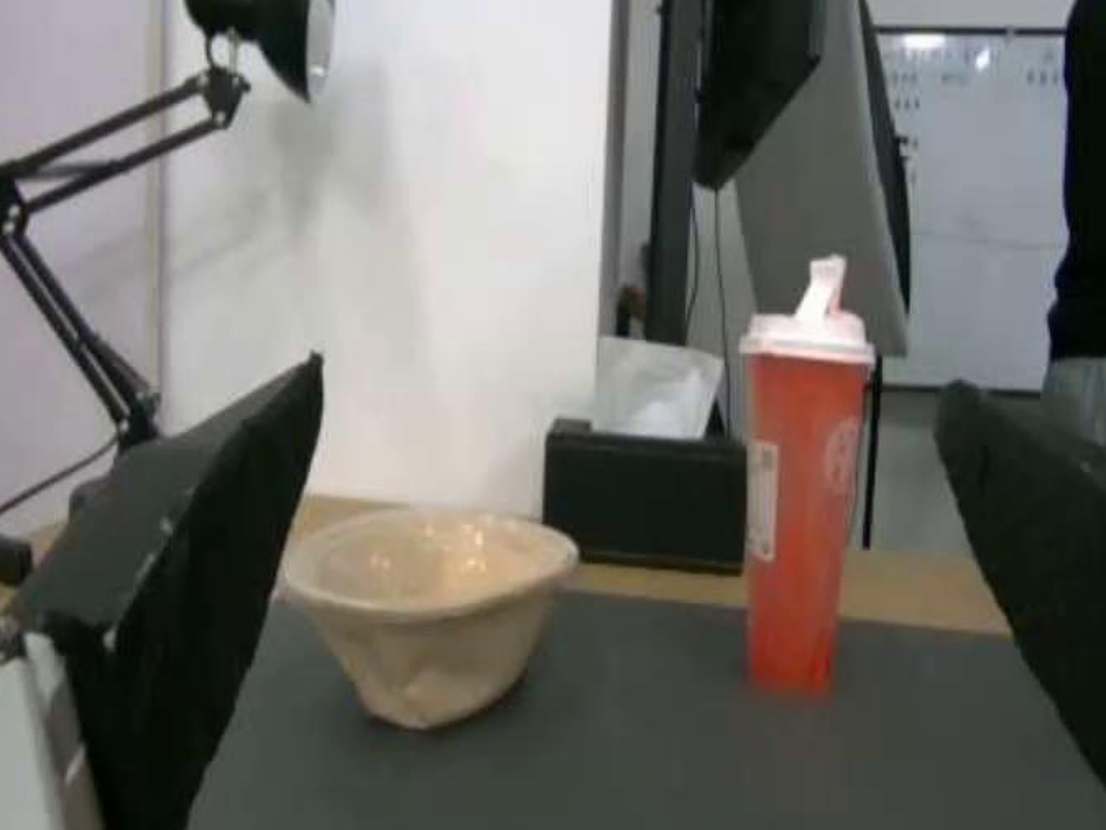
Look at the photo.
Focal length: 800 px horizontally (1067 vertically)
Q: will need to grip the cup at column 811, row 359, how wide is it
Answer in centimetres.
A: 6.7 centimetres.
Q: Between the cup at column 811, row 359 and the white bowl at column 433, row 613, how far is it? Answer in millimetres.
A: 257 millimetres.
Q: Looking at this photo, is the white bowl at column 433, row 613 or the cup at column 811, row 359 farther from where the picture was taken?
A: The cup.
